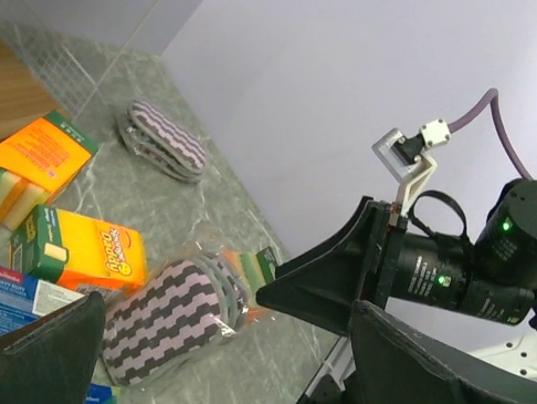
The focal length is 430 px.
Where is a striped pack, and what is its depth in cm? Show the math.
Pixel: (151, 136)
Edges: (124, 114), (201, 173)
Span in the image = √((201 - 124)² + (173 - 114)²) = 97 px
Actual span ≈ 14.8 cm
Depth = focal length × actual span / span in the image = 430 × 14.8 / 97 = 65.6 cm
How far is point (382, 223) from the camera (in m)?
0.302
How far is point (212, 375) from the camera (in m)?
0.558
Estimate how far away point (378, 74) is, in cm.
76.0
